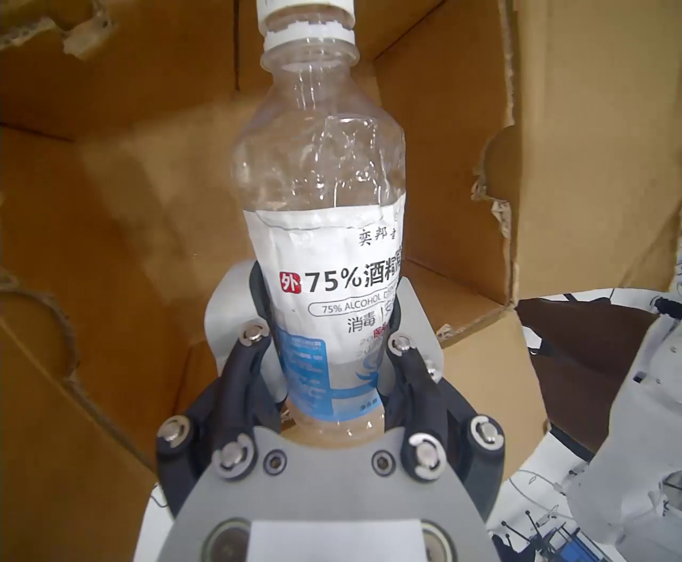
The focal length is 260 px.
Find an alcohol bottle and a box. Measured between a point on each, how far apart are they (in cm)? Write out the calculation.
Alcohol bottle: at (319, 212), depth ≈ 7.6 cm
Box: at (105, 223), depth ≈ 21.1 cm
Offset across the image ≈ 19.6 cm
Depth offset = 21.1 − 7.6 = 13.5 cm
Distance = √(offset across the image² + depth offset²) = √(19.6² + 13.5²) = 23.8 cm
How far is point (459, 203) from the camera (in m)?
0.223
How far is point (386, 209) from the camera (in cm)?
8.1
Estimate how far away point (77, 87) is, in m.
0.123
